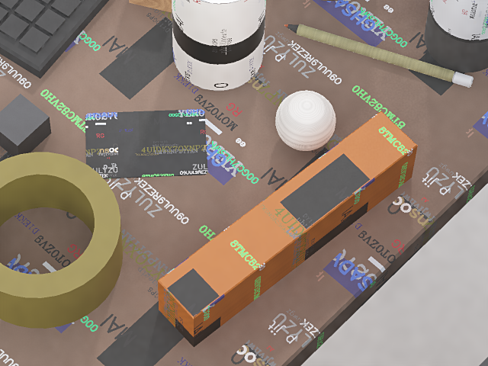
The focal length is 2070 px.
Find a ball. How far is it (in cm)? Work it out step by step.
Position in the image: (305, 120)
Endpoints: (292, 94), (319, 147)
Size in the image = √((319 − 292)² + (147 − 94)²) = 59 px
Physical size ≈ 4.2 cm
Depth = focal length × physical size ÷ size in the image = 2070 × 4.2 ÷ 59 = 147.4 cm
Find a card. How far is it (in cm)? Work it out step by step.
Position in the image: (146, 143)
Endpoints: (85, 146), (206, 141)
Size in the image = √((206 − 85)² + (146 − 141)²) = 121 px
Physical size ≈ 8.6 cm
Depth = focal length × physical size ÷ size in the image = 2070 × 8.6 ÷ 121 = 147.1 cm
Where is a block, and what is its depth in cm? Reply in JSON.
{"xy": [23, 126], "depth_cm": 145.6}
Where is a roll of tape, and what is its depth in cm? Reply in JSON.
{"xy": [84, 274], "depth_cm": 137.4}
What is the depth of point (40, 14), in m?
1.513
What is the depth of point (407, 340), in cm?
229.7
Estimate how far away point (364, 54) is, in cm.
151.3
